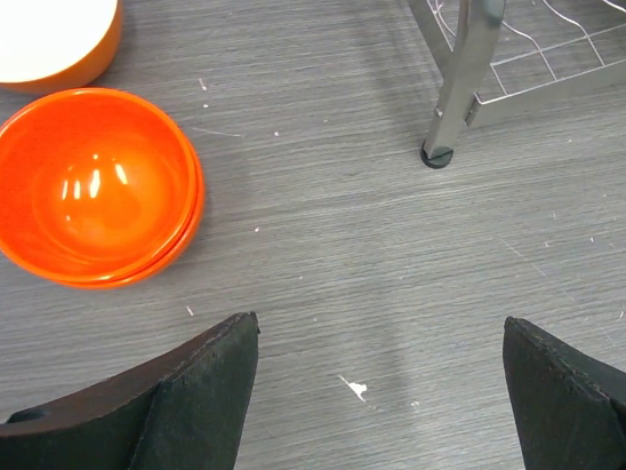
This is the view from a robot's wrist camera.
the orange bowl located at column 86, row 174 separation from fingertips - 23.7cm
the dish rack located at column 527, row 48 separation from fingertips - 32.3cm
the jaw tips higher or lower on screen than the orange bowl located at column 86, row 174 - lower
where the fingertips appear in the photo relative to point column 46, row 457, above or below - above
